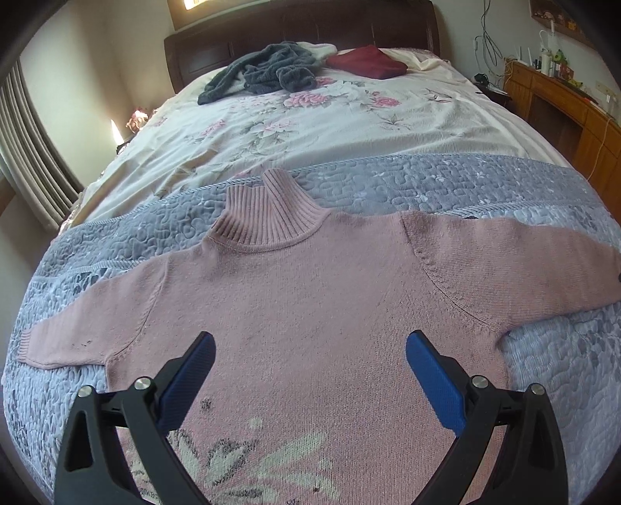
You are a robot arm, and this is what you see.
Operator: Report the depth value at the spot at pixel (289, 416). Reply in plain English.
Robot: From the lens, the spot at pixel (289, 416) is about 177 mm away.
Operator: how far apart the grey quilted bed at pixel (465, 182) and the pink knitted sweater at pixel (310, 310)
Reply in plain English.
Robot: The 3D distance between the grey quilted bed at pixel (465, 182) and the pink knitted sweater at pixel (310, 310) comes to 312 mm.
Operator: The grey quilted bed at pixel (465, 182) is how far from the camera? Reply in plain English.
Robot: The grey quilted bed at pixel (465, 182) lies at roughly 305 mm from the camera.
